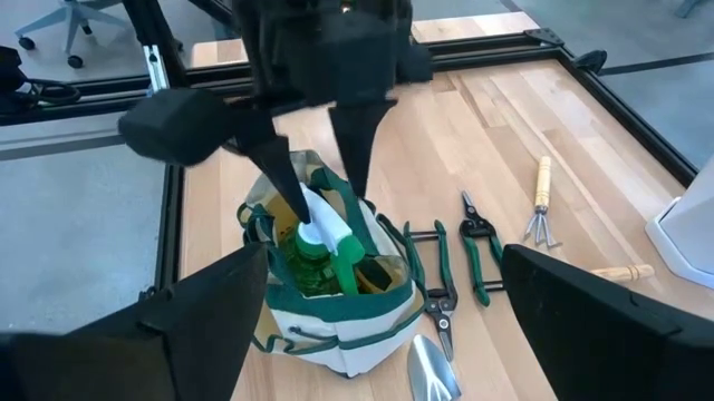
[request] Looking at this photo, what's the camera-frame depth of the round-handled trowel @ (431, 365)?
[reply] ~37.3 centimeters.
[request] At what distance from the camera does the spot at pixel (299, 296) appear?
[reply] ~27.3 centimeters.
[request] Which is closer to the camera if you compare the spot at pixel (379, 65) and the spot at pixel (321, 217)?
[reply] The spot at pixel (379, 65).
